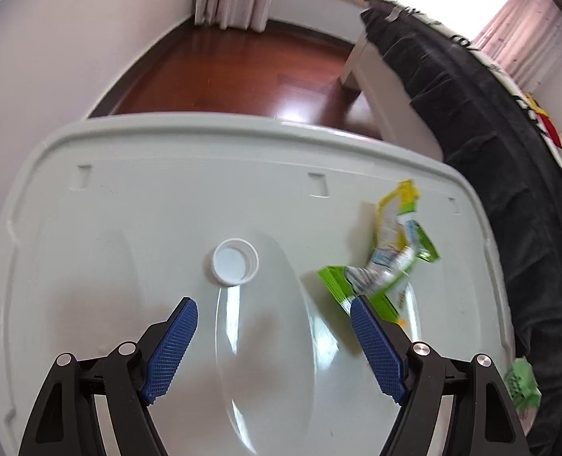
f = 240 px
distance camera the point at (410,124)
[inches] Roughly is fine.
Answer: 24 inches from the camera.
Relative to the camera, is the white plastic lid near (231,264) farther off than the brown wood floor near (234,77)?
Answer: nope
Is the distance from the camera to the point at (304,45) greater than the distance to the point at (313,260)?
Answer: yep
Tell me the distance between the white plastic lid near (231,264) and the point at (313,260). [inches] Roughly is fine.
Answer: Estimated: 3 inches.
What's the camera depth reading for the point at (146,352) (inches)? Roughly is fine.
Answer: 3 inches.
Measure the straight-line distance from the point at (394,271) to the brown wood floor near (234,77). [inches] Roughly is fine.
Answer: About 41 inches, straight-line.
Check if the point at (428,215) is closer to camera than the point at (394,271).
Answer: nope
